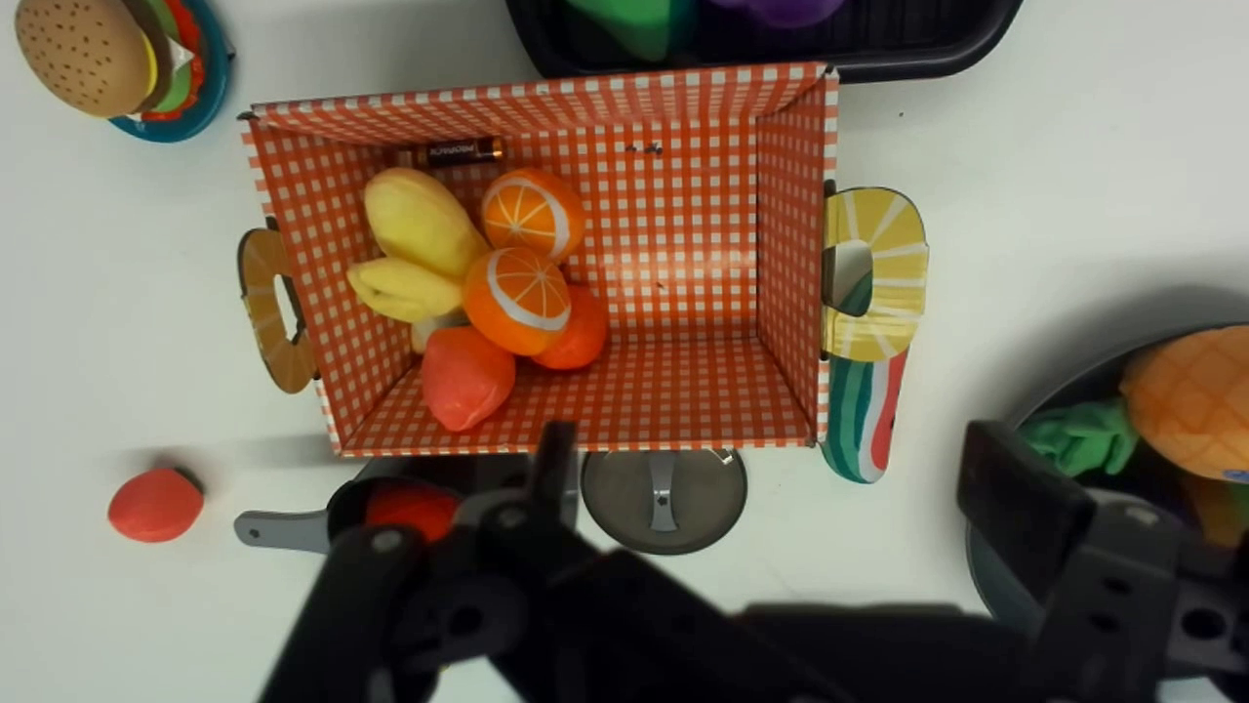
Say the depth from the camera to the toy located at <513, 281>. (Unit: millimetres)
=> 355 millimetres
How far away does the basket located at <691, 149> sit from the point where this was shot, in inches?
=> 15.8 inches
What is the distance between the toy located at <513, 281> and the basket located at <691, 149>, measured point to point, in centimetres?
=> 13.0 centimetres
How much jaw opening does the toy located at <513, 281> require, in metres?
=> 0.055 metres
